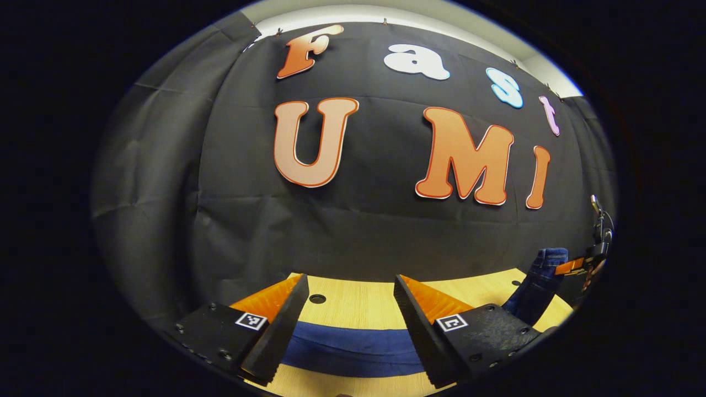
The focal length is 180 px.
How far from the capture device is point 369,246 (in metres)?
0.599

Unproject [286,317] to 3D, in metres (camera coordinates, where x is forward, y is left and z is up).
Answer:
(0.082, 0.042, -0.082)

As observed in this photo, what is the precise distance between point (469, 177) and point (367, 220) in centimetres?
37.3

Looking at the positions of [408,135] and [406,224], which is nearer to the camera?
[408,135]

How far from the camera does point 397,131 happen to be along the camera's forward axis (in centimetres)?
46.1

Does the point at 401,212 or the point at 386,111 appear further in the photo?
the point at 401,212

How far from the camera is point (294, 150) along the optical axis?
20.30 inches

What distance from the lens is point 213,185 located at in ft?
1.639

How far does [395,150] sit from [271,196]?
1.449 ft

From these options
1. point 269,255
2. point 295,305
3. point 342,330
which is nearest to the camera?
point 295,305

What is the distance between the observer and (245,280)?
0.597m

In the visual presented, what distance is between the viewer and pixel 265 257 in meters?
0.636

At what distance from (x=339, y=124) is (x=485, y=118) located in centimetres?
49.3

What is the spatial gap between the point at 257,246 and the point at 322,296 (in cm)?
34.3

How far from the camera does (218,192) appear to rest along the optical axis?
0.513 meters

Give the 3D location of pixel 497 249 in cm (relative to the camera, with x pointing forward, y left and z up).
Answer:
(56.1, -63.5, -23.6)

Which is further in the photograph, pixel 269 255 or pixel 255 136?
pixel 269 255

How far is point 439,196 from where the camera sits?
0.509 m

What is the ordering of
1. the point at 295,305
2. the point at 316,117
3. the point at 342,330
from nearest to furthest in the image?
1. the point at 295,305
2. the point at 342,330
3. the point at 316,117

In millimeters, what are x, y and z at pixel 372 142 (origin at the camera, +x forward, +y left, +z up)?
(478, -53, 195)

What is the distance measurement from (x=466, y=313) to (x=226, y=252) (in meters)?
0.774

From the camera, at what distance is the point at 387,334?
1.187 ft

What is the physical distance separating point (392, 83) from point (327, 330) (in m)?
0.842
